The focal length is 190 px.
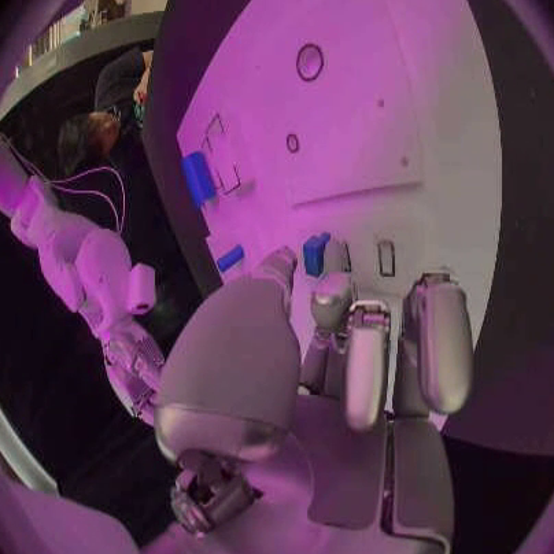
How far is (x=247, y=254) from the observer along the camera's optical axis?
0.25 metres

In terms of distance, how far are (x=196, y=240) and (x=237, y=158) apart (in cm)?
25.8

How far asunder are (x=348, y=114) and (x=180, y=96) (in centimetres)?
28.6

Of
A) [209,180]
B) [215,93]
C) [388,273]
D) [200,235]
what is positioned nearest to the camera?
[388,273]

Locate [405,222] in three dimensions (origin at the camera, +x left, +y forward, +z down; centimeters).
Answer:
(-8.3, 10.2, -2.9)

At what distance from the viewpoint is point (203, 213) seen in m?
0.31

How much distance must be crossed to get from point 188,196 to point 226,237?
5.62 inches

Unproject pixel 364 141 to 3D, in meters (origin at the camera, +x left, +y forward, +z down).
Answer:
(-0.053, 0.097, -0.068)

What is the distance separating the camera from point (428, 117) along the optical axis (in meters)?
0.07

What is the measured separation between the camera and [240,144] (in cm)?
17.2

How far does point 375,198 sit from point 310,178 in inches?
1.98

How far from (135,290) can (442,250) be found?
32.2 cm

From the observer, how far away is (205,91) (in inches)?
7.24

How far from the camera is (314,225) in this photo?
0.16m

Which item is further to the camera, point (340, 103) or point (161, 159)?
point (161, 159)

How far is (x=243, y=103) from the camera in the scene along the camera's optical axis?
0.15m

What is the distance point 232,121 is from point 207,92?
7.4 cm

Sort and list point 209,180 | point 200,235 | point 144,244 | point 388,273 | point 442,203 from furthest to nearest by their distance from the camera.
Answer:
point 144,244
point 200,235
point 209,180
point 388,273
point 442,203

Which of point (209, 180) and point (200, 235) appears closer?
point (209, 180)

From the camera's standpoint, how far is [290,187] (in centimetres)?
15.4

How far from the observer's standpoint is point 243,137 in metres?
0.17

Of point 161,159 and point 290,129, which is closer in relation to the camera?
point 290,129

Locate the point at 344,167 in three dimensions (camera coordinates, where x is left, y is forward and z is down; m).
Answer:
(-0.045, 0.113, -0.060)
